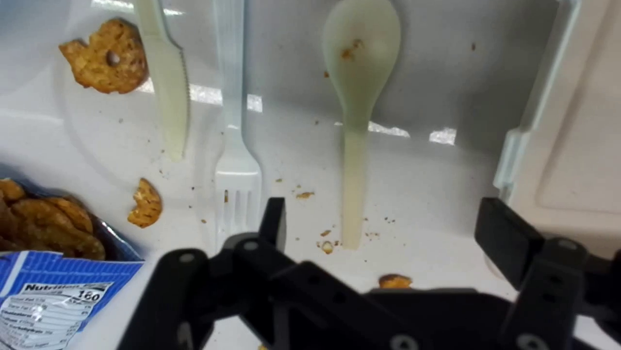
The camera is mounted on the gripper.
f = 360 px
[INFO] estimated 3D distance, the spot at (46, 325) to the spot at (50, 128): 13 centimetres
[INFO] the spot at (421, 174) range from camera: 21 centimetres
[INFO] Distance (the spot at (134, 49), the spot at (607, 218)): 28 centimetres
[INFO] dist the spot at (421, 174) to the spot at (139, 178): 17 centimetres
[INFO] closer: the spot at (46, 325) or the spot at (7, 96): The spot at (7, 96)
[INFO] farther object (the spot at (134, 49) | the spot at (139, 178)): The spot at (139, 178)
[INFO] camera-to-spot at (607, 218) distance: 21 centimetres
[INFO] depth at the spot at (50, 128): 20 centimetres
